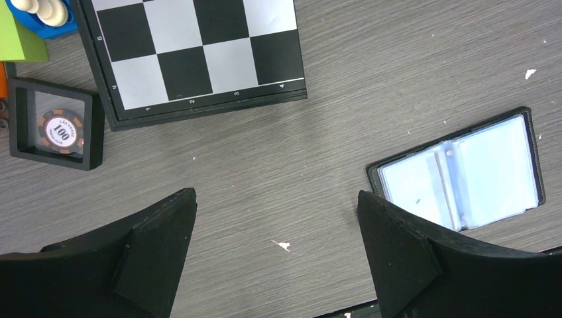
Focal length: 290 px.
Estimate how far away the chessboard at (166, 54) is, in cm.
21.9
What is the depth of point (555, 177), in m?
0.283
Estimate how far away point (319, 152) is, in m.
0.273
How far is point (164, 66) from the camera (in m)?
0.216
